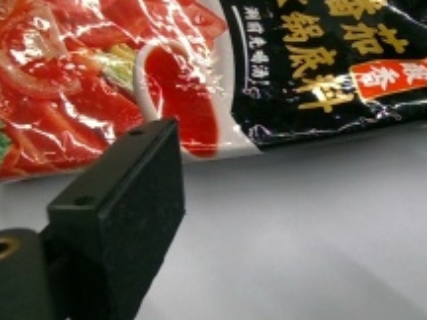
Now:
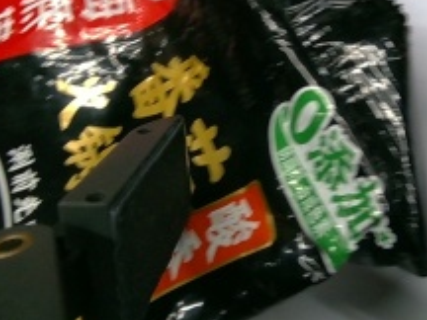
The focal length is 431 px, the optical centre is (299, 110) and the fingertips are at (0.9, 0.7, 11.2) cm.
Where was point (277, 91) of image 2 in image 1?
out of view
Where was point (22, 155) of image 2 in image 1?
[253, 12]
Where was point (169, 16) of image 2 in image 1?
out of view
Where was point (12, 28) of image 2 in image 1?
out of view
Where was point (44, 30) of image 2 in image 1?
out of view
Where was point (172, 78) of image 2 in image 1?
[357, 0]
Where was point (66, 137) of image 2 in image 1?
[281, 12]
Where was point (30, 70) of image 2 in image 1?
out of view
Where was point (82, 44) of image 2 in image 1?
out of view
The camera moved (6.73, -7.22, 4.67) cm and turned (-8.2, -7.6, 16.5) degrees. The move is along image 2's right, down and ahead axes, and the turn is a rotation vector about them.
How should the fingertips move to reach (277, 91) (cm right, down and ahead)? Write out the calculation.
Same point in image 1: out of view, so can't triangulate
Depth by eye ≈ 10.3 cm
Right of the camera = (x - centre x) * depth / focal length = (277 - 299) * 10.3 / 431 = -0.5 cm
Down from the camera = (y - centre y) * depth / focal length = (91 - 110) * 10.3 / 431 = -0.5 cm
Offset = (right, down, depth) - fingertips = (-0.5, -0.5, 10.3) - (0.9, 0.7, 11.2) = (-1.4, -1.2, -0.9) cm
Between the fingers? maybe
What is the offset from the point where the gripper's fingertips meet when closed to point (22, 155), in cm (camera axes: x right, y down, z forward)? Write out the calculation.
Same point in image 1: (253, 12)
Lens distortion: small
With the camera's turn undone = (253, 12) rotated by (8.2, 7.6, -16.5) degrees = (273, -44)
Disparity in x = 273 - 22 = 251 px
Pixels from centre = 273 - 299 = -26 px
Depth = (focal length * move right - pixels from centre * move ahead) / disparity = (431 * 6.73 - (-26) * 4.67) / 251 = (2900.63 - (-121.42)) / 251 = 3022.05 / 251 = 12.0 cm
Right of the camera = (x - centre x) * depth / focal length = (22 - 299) * 12.0 / 431 = -7.7 cm
Down from the camera = (y - centre y) * depth / focal length = (155 - 110) * 12.0 / 431 = 1.3 cm
Offset = (right, down, depth) - fingertips = (-7.7, 1.3, 12.0) - (0.9, 0.7, 11.2) = (-8.6, 0.6, 0.8) cm
Between the fingers? no
